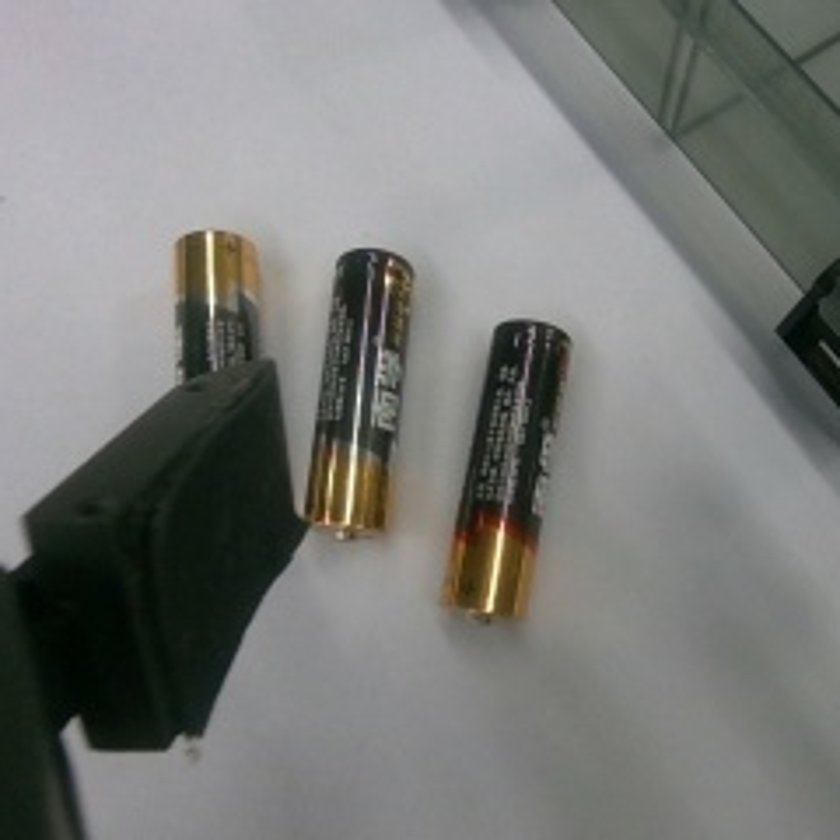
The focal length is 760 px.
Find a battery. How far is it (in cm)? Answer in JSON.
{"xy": [502, 498], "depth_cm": 12.3}
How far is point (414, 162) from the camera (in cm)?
15.2
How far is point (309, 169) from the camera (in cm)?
15.2
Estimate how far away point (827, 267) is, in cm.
12.7
